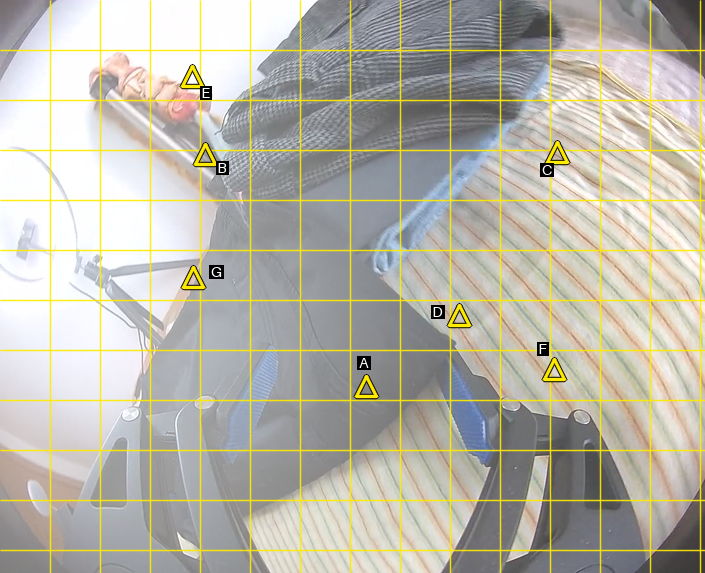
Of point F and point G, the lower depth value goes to point F.
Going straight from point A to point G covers 40 cm.
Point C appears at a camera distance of 11 cm.
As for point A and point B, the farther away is point B.
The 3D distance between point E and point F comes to 46 cm.
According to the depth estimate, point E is 24 cm from the camera.
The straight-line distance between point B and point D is 32 cm.
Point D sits 12 cm from the camera.
